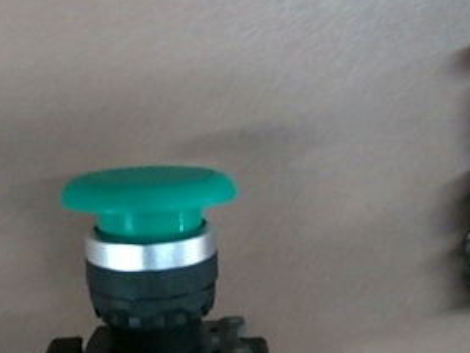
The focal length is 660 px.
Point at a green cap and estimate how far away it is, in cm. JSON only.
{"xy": [146, 206], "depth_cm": 13.2}
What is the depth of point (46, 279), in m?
0.191
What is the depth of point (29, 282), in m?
0.191
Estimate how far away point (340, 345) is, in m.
0.198
